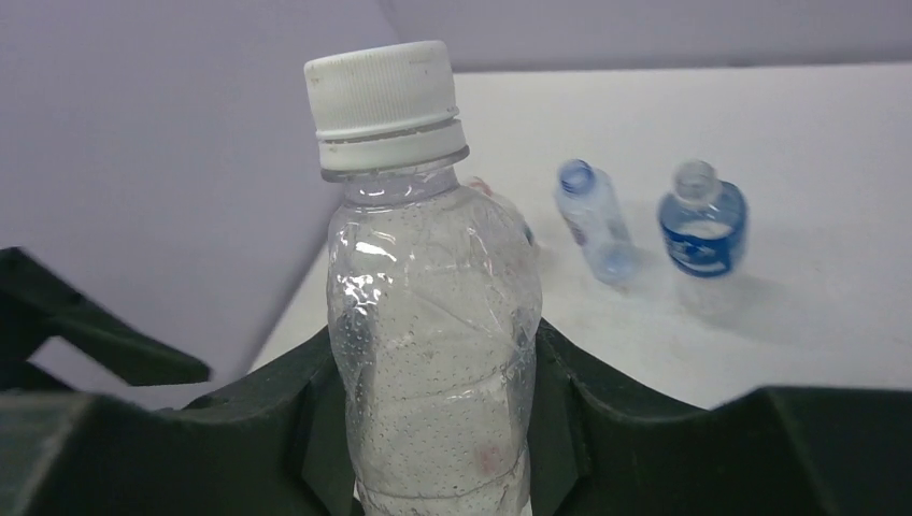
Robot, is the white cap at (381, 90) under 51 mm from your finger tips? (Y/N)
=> N
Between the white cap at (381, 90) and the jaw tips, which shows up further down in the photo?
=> the jaw tips
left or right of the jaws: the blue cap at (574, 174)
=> right
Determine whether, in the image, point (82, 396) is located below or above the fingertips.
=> below
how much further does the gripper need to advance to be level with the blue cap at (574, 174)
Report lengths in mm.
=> 251
